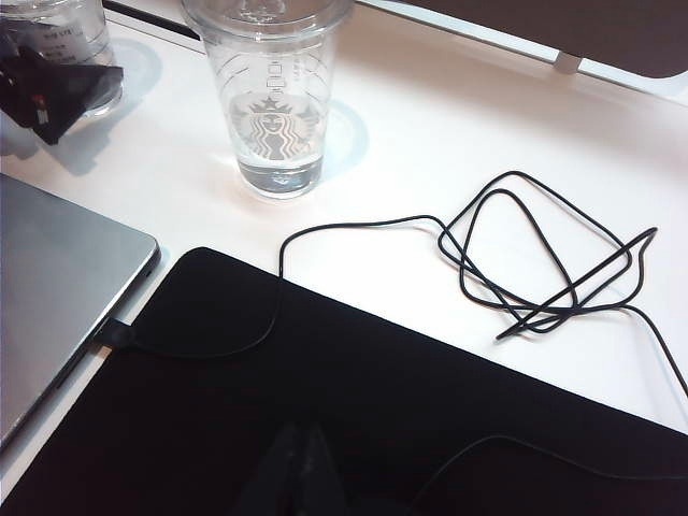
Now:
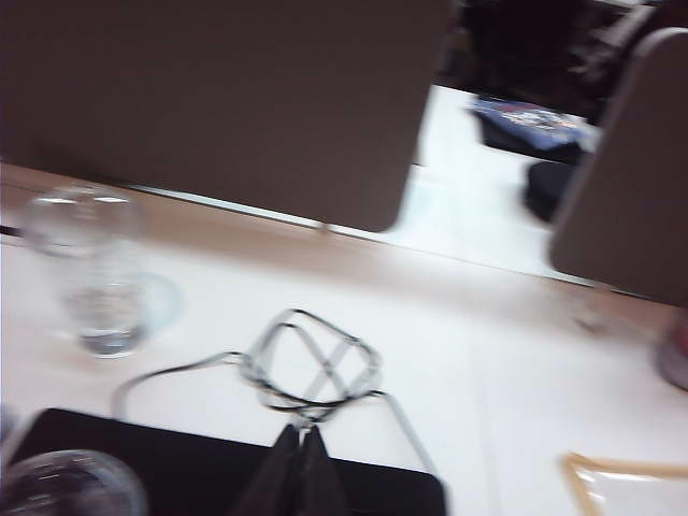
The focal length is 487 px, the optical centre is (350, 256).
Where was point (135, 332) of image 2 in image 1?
[307, 170]
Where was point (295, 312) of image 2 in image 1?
[516, 175]
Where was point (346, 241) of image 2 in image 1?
[591, 84]
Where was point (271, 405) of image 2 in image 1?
[474, 297]
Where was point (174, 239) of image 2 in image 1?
[359, 57]
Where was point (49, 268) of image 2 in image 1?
[211, 57]
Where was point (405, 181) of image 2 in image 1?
out of view
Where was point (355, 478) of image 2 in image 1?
[591, 424]
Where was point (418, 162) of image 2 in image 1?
out of view
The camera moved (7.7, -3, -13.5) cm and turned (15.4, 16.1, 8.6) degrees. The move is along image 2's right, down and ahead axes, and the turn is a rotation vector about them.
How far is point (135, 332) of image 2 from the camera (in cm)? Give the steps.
In image 1: (307, 170)
Lens distortion: small
Corrected for the turn = (307, 170) rotated by (-15.4, -16.1, -8.6) degrees = (159, 320)
Disparity in x = 159 - 135 = 24 px
Pixels from centre = 159 - 350 = -191 px
Depth = (focal length · move right - pixels from centre · move ahead) / disparity = (487 · 7.7 - (-191) · (-13.5)) / 24 = (3749.9 - 2578.5) / 24 = 1171.4 / 24 = 48.8 cm
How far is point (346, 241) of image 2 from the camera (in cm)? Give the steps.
In image 1: (591, 84)
Lens distortion: small
Corrected for the turn = (591, 84) rotated by (-15.4, -16.1, -8.6) degrees = (414, 210)
Disparity in x = 414 - 346 = 68 px
Pixels from centre = 414 - 350 = 64 px
Depth = (focal length · move right - pixels from centre · move ahead) / disparity = (487 · 7.7 - 64 · (-13.5)) / 68 = (3749.9 - (-864)) / 68 = 4613.9 / 68 = 67.9 cm
